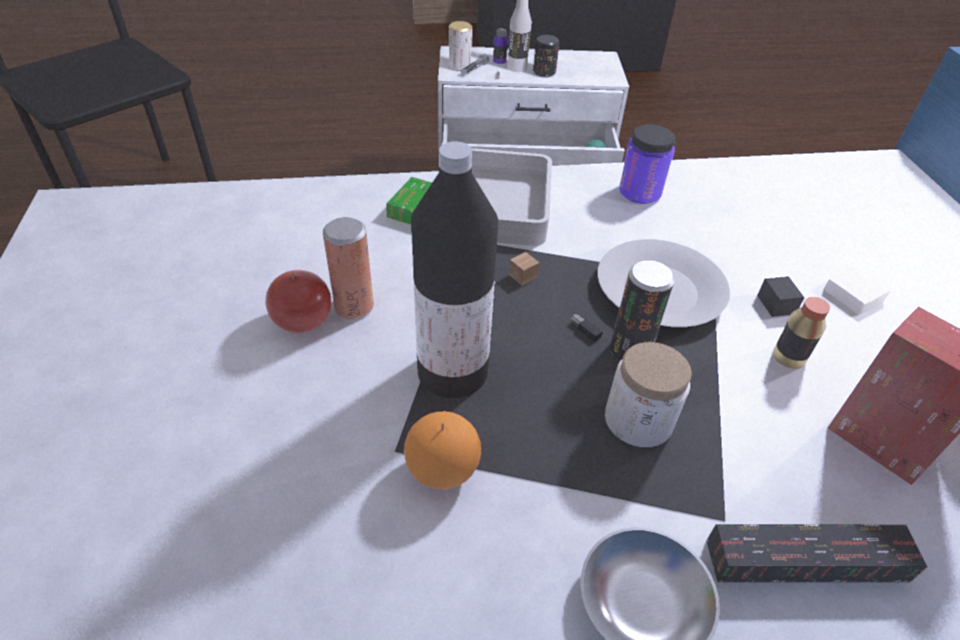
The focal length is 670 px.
From where the picture was taken, the plug at (587, 328) is about 34.6 inches away.
The 3D distance between the block at (780, 296) and the box at (907, 397) comes to 9.5 inches.
From the look of it, the point at (230, 57) is 126.1 inches from the camera.
From the viewpoint of this photo, the block at (780, 296) is 35.8 inches away.
In this photo, of the box at (907, 397) and the jar at (647, 164), the one closer to the camera is the box.
The point at (867, 395) has a depth from the camera of 28.9 inches.
A string stretched from the jar at (647, 164) to the plug at (587, 328) would measure 13.0 inches.
The z-distance from the camera to the point at (25, 387) is 31.3 inches.
